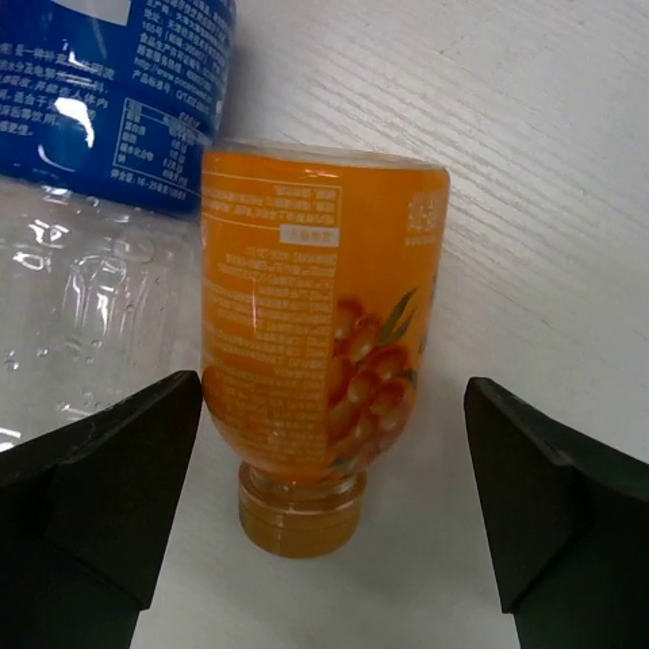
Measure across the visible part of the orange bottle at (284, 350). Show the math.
Physical size ≈ 5.5 cm
Edge pixels: (201, 343), (421, 362)
Apparent size = √((421 - 201)² + (362 - 343)²) = 221 px
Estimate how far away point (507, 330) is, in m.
0.180
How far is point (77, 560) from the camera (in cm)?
8.7
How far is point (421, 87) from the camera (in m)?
0.176
